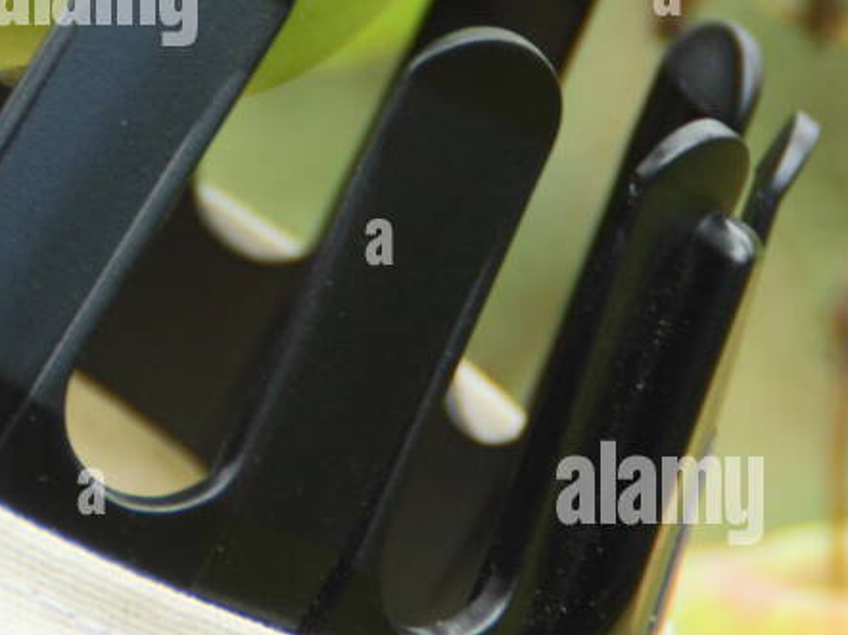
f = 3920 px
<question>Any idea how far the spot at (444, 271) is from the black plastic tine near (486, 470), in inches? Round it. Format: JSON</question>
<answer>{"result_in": 3}</answer>
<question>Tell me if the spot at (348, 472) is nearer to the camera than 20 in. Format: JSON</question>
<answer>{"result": true}</answer>
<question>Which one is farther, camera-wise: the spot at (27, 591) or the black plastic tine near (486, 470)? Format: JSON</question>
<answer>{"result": "black plastic tine near (486, 470)"}</answer>
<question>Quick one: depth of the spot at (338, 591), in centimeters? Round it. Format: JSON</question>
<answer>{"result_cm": 34}</answer>
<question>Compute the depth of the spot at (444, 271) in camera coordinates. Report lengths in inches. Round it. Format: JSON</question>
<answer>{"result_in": 13}</answer>
